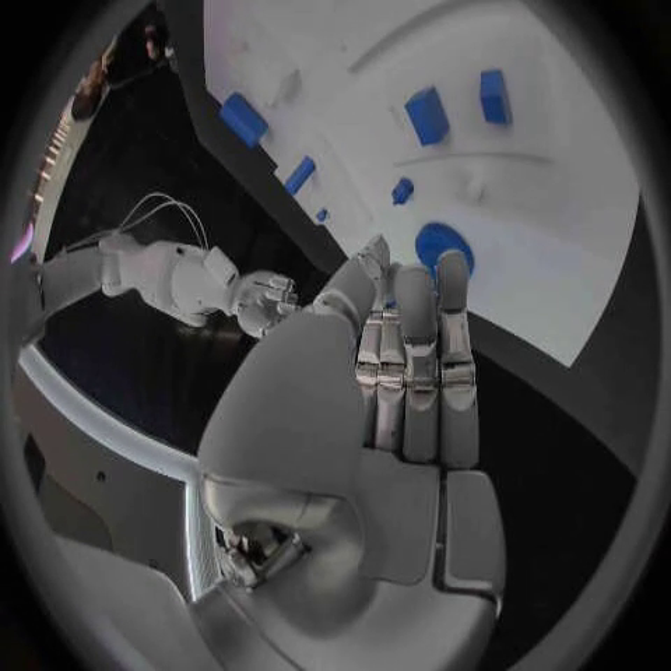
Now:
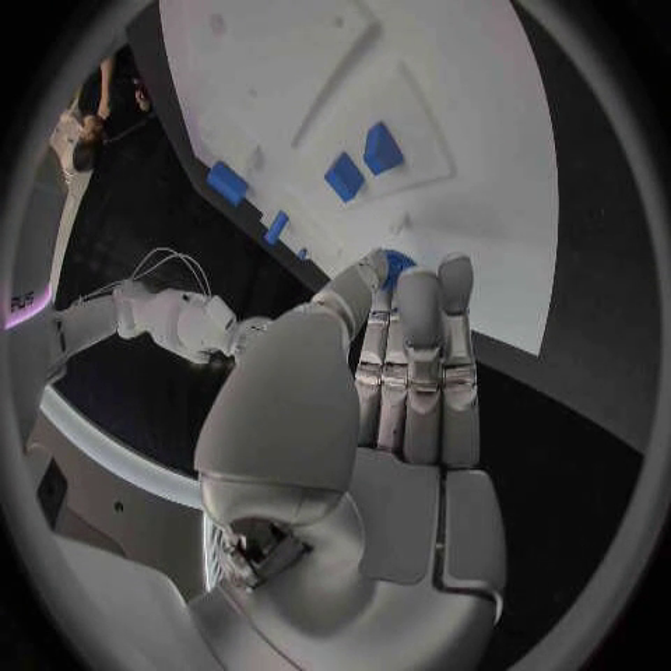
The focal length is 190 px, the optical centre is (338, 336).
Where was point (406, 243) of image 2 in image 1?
[465, 221]
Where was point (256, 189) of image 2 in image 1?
[277, 131]
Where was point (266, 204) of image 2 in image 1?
[286, 151]
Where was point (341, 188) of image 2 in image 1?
[424, 127]
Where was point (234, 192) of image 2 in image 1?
[250, 131]
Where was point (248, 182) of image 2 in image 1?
[268, 121]
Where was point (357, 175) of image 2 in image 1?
[443, 119]
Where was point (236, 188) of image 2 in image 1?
[254, 127]
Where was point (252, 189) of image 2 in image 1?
[271, 131]
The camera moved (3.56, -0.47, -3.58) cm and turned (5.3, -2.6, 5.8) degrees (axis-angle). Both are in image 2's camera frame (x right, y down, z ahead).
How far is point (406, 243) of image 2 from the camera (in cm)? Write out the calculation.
In image 1: (465, 221)
Lens distortion: too large to triangulate
Depth: about 15.5 cm
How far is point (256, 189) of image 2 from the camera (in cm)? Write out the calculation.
In image 1: (277, 131)
Lens distortion: too large to triangulate
Depth: about 23.5 cm
